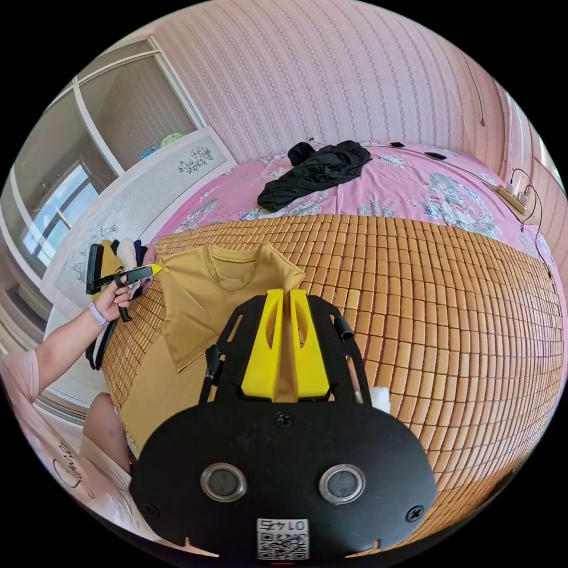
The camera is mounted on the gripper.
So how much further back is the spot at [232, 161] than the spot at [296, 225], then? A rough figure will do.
Roughly 83 centimetres

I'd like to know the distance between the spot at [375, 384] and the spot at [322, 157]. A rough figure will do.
Roughly 77 centimetres

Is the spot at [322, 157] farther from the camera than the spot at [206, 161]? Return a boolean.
False

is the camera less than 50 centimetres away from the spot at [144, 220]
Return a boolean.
False

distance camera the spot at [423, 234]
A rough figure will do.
Roughly 29 centimetres

